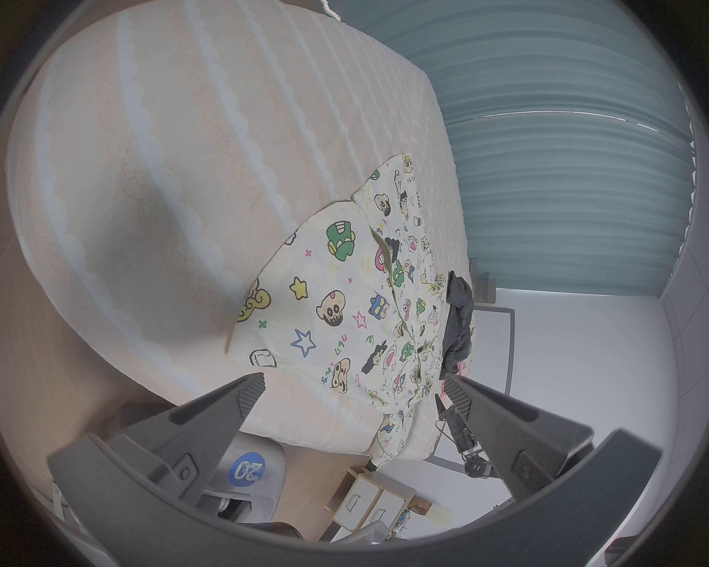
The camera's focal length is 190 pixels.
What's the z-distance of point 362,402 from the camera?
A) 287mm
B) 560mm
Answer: A)
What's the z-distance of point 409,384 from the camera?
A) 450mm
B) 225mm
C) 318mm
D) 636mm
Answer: A)
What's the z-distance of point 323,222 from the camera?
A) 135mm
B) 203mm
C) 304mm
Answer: B)
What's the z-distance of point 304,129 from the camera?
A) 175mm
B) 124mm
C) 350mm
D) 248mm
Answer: A)
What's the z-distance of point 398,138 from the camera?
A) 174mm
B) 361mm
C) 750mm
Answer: B)
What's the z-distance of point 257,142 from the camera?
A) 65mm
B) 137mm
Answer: B)
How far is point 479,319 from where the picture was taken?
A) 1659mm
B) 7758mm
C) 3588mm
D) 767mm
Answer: A)
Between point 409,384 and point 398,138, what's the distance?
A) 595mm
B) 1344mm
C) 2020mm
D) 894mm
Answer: A)
